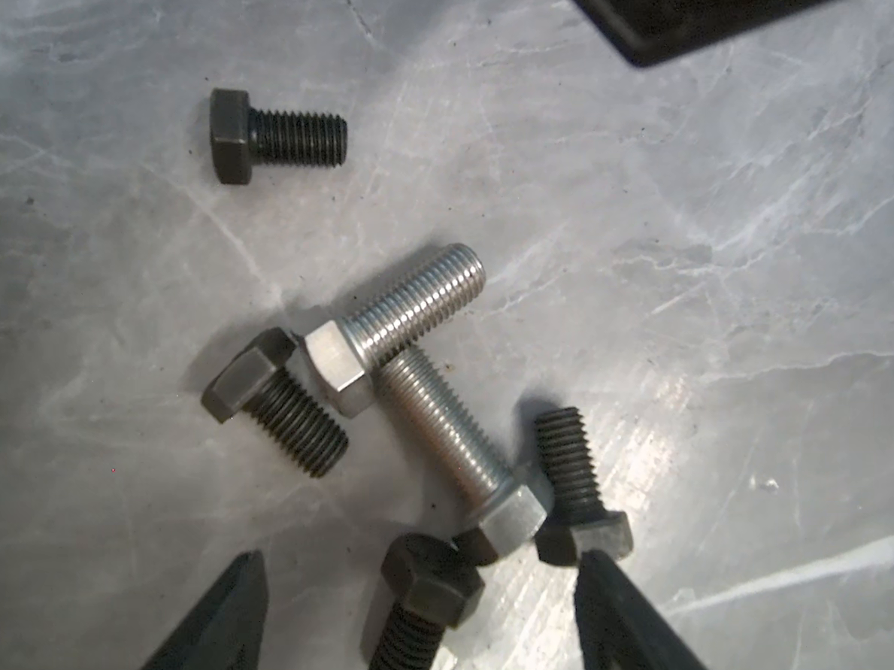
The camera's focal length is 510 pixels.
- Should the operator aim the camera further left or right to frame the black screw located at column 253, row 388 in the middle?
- left
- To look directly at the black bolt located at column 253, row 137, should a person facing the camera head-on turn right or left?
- right
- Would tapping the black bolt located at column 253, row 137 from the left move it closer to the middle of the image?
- yes
